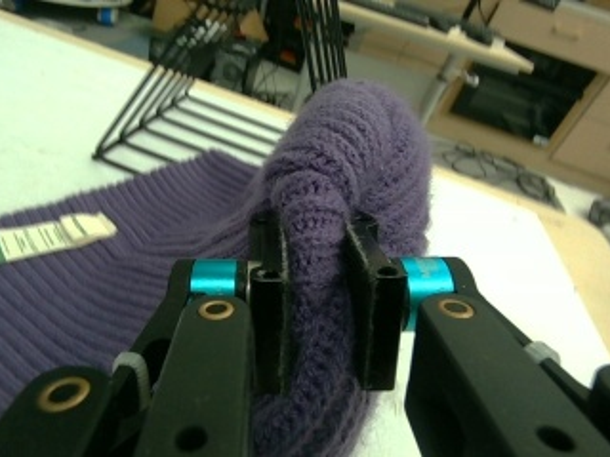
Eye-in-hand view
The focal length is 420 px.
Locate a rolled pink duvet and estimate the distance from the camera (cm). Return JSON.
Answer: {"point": null, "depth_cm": null}
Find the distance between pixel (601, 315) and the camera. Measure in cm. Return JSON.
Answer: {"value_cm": 37.6}
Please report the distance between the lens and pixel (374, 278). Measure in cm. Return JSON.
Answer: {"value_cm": 7.9}
